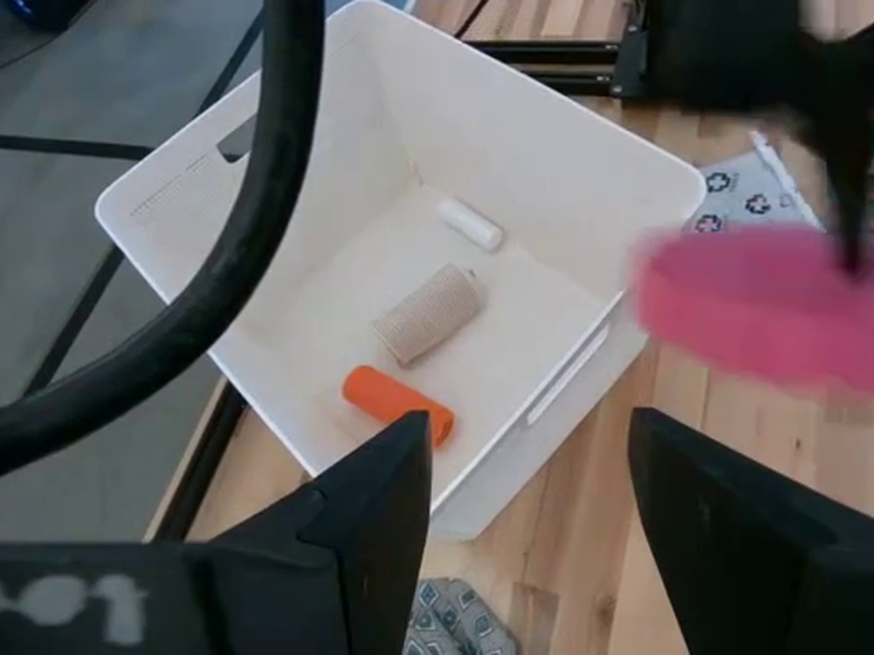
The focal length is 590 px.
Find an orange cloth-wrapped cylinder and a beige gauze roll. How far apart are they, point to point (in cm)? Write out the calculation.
Orange cloth-wrapped cylinder: at (377, 393), depth ≈ 55.3 cm
Beige gauze roll: at (437, 308), depth ≈ 57.3 cm
Gap in the image plane ≈ 9.8 cm
Depth gap = 57.3 - 55.3 = 2.0 cm
Distance = √(gap in the image plane² + depth gap²) = √(9.8² + 2.0²) = 10.0 cm
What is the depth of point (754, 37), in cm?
18.3
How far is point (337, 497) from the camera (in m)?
0.07
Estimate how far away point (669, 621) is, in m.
0.45
